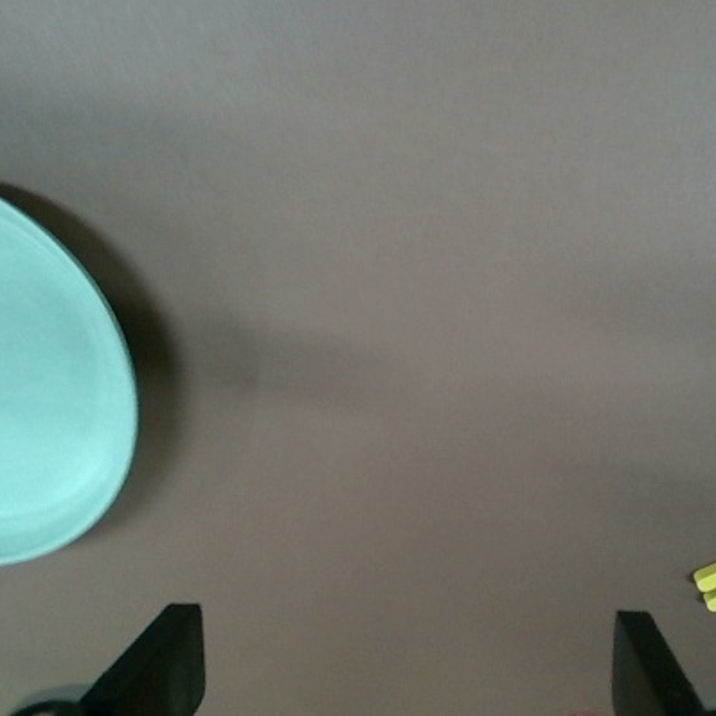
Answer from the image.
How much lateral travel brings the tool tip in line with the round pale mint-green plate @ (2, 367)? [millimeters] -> 214mm to the left.
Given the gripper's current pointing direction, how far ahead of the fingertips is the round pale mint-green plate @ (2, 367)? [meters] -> Approx. 0.184m.
